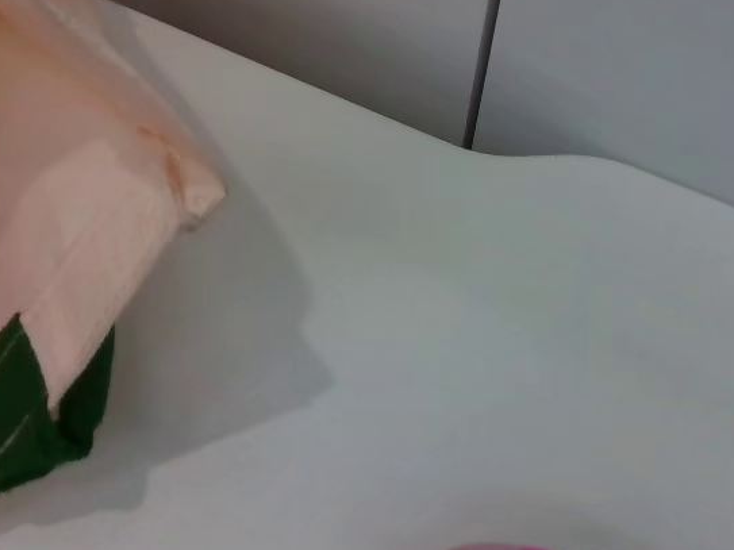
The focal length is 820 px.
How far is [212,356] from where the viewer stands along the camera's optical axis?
10.51 inches

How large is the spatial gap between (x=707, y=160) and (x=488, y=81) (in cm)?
8.7

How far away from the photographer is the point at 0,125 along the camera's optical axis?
26.5cm

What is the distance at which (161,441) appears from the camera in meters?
0.251

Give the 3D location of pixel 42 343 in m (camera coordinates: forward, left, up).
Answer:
(0.222, 0.088, -0.019)

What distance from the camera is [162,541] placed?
0.769 feet

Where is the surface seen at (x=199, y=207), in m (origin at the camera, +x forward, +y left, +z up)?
(0.199, 0.041, 0.016)

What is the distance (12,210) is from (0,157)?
2.2 centimetres

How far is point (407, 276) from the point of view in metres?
0.286

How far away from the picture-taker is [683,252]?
29.3 cm

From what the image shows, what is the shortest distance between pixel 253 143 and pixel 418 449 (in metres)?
0.140

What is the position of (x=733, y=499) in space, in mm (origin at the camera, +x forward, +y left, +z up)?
(243, -107, -66)

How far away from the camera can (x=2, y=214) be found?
0.829 feet

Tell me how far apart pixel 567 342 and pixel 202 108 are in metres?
0.171

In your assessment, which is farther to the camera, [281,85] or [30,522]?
[281,85]

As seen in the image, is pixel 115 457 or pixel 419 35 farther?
pixel 419 35

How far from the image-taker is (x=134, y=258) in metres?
0.206

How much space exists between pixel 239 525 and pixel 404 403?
6.2 centimetres

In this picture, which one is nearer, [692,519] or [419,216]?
[692,519]

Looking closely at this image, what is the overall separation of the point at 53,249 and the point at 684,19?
0.208 m

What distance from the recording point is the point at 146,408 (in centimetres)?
25.7
